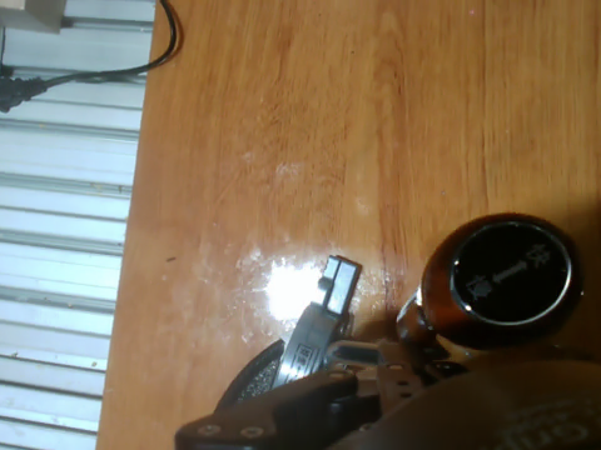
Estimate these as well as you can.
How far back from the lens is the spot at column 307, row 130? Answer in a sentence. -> The spot at column 307, row 130 is at a depth of 43.2 centimetres.
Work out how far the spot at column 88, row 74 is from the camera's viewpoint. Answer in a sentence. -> The estimated depth of the spot at column 88, row 74 from the camera is 46.1 centimetres.
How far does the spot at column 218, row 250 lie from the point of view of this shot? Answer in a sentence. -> The camera is separated from the spot at column 218, row 250 by 43.0 centimetres.
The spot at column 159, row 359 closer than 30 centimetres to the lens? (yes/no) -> No
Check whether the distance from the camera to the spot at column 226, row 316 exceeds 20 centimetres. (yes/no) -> Yes
